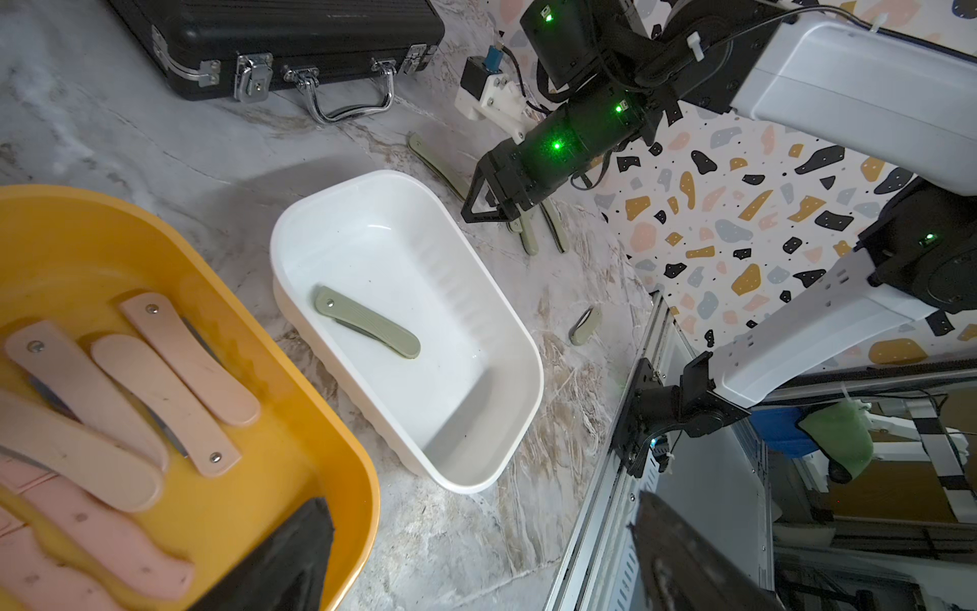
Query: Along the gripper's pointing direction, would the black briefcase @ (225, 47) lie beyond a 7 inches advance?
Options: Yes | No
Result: Yes
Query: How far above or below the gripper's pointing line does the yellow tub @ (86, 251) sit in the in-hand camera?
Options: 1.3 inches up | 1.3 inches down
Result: 1.3 inches up
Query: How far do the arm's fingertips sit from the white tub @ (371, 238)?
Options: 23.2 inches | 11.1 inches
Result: 11.1 inches
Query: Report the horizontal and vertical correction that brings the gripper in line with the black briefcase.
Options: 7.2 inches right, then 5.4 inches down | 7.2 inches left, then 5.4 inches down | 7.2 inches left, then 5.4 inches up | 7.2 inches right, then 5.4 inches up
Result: 7.2 inches left, then 5.4 inches up
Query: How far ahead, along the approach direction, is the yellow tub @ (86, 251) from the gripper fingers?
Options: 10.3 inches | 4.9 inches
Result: 4.9 inches
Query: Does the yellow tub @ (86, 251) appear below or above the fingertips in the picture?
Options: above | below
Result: above
